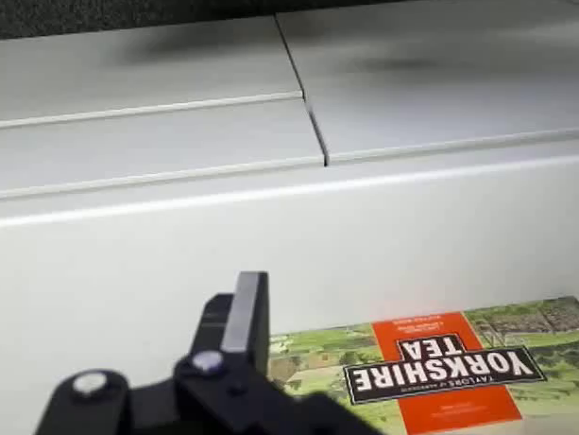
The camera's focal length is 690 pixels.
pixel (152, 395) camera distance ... 115 mm
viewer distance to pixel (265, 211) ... 456 mm
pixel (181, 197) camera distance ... 452 mm
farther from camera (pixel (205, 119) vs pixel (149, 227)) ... Pixel (205, 119)
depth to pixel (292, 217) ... 459 mm
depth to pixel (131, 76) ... 682 mm
